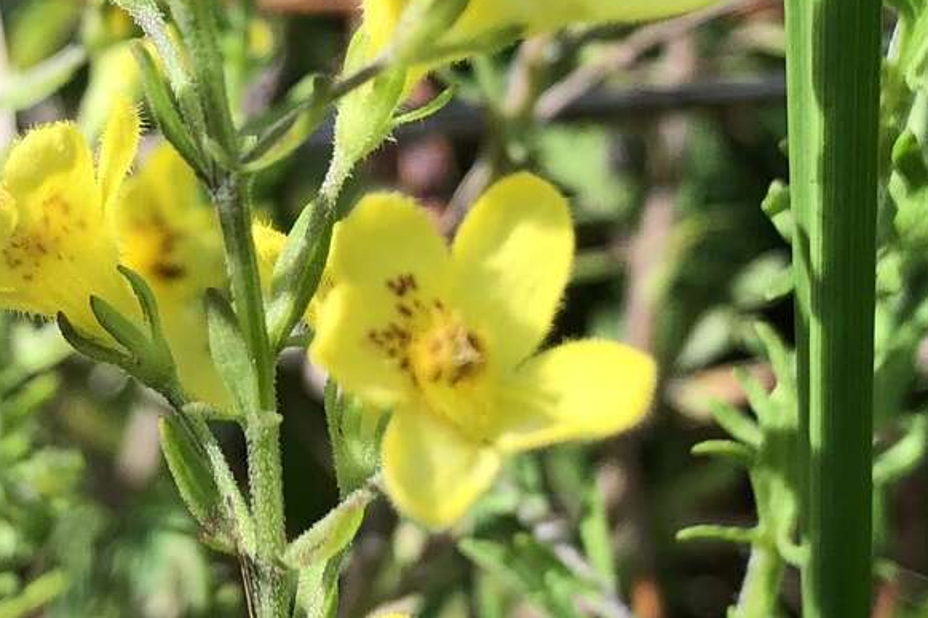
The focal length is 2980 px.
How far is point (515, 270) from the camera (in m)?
0.117
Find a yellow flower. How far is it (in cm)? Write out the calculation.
Pixel: (465, 342)
Opposite edges: (371, 202), (537, 447)
Span in pixels = √((537 - 371)² + (447 - 202)²) = 296 px
True span ≈ 1.2 cm
Distance from the camera = focal length · true span / span in pixels = 2980 · 1.2 / 296 = 12.1 cm
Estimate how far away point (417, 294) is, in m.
0.116
